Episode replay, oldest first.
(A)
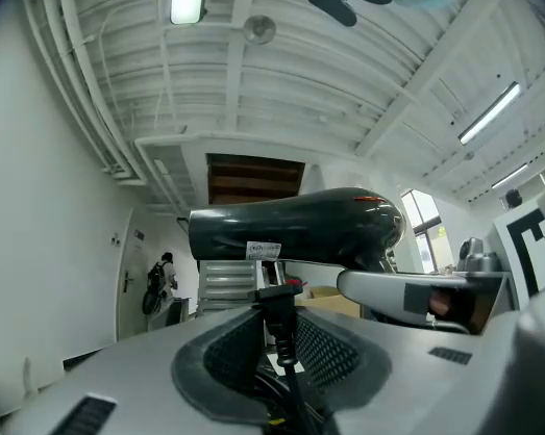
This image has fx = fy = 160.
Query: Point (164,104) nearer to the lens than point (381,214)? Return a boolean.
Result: False
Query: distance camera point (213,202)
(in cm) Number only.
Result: 214
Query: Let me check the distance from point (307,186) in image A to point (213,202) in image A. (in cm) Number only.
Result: 134
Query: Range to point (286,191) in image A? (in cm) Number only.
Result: 220
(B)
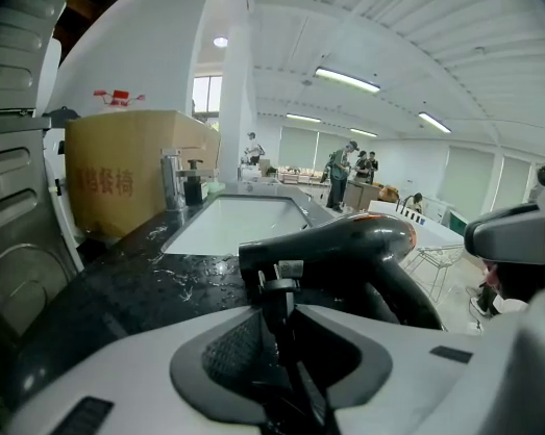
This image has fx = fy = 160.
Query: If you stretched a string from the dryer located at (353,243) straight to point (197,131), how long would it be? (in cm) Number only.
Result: 63
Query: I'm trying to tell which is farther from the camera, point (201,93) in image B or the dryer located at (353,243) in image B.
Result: point (201,93) in image B
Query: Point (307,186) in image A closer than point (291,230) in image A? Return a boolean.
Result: False
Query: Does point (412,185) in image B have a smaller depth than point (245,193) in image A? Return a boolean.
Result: False
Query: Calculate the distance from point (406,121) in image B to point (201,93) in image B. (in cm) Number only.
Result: 556
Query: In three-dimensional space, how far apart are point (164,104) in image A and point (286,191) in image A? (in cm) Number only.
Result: 177
